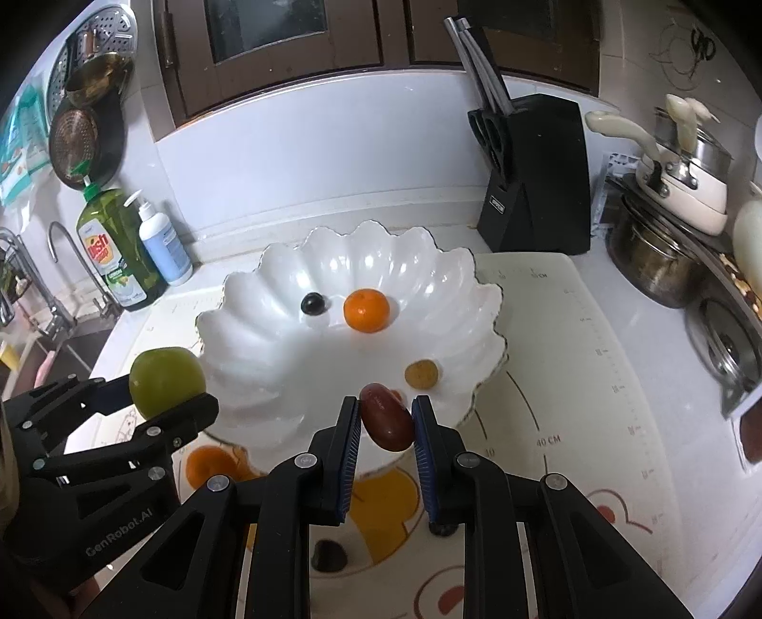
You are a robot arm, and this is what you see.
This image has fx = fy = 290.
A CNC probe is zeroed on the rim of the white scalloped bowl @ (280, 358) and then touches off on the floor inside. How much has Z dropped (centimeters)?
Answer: about 6 centimeters
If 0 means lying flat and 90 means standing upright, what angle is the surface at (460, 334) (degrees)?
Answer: about 52 degrees
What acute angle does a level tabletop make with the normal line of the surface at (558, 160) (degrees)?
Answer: about 1 degree
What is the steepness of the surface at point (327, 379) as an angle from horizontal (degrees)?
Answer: about 1 degree
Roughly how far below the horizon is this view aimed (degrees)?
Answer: about 45 degrees
